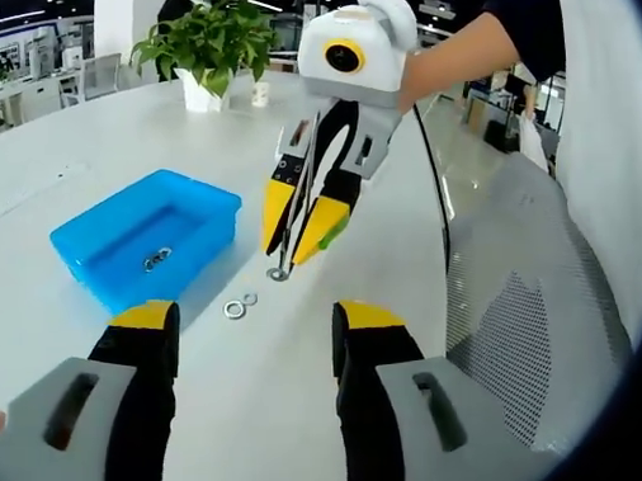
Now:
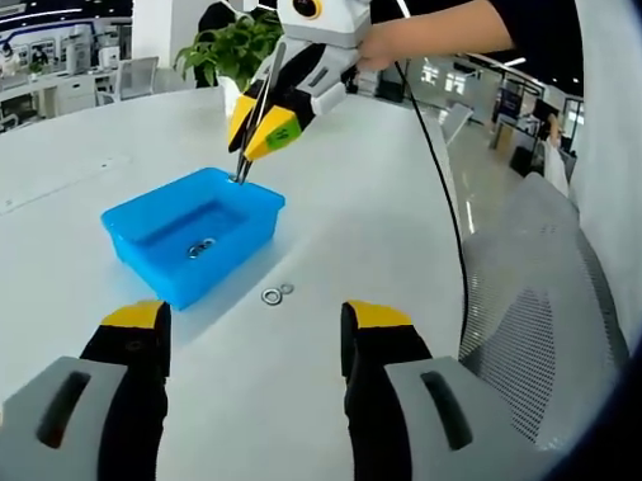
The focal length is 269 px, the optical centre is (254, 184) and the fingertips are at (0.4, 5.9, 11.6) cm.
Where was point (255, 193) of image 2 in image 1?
[211, 194]
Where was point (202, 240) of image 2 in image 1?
[157, 250]
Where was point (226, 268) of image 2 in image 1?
[184, 280]
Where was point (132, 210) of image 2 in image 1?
[80, 226]
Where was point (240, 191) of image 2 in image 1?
[195, 192]
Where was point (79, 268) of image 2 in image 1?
[37, 291]
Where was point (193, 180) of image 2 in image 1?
[145, 186]
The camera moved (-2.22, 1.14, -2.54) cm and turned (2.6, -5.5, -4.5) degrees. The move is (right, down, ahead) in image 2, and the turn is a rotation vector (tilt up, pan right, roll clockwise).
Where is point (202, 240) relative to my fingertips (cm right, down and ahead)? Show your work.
Match in image 1: (157, 250)
Lens distortion: too large to triangulate
Depth by eye ≈ 29.9 cm
Right of the camera ≈ -5.9 cm
Down from the camera ≈ 6.4 cm
Offset = (right, down, depth) − fingertips = (-5.9, 6.4, 29.9) − (0.4, 5.9, 11.6) = (-6.3, 0.5, 18.3) cm
Would closing now pinch that exact spot? no
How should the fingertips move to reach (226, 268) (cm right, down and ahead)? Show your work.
Match in image 1: (184, 280)
Lens distortion: too large to triangulate
Depth by eye ≈ 25.0 cm
Right of the camera ≈ -2.7 cm
Down from the camera ≈ 8.1 cm
Offset = (right, down, depth) − fingertips = (-2.7, 8.1, 25.0) − (0.4, 5.9, 11.6) = (-3.1, 2.2, 13.4) cm
Would closing now pinch that exact spot? no
